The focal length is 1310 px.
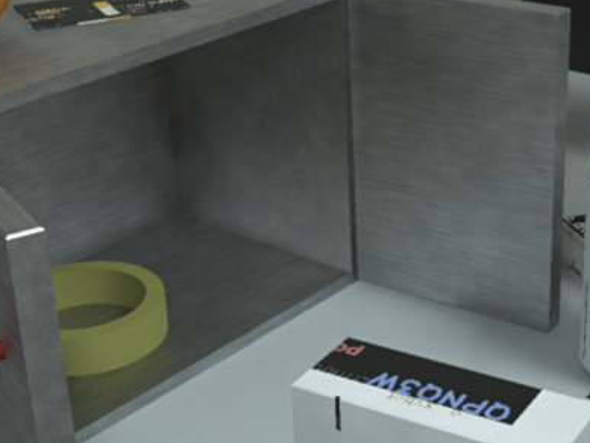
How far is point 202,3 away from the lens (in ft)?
2.419

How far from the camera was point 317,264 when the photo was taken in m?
0.860

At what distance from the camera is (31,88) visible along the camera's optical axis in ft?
2.036

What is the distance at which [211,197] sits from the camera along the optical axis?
3.001 ft

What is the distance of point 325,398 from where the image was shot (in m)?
0.443

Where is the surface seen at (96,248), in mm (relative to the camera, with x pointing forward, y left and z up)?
(894, 132, -18)

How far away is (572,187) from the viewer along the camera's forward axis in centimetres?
97.4

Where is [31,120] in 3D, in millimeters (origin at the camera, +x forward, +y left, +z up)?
(827, 162, 62)

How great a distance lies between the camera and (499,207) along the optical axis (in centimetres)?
76.1

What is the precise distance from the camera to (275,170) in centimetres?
86.1

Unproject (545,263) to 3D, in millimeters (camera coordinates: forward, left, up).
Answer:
(755, -145, -24)

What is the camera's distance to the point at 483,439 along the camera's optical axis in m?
0.412
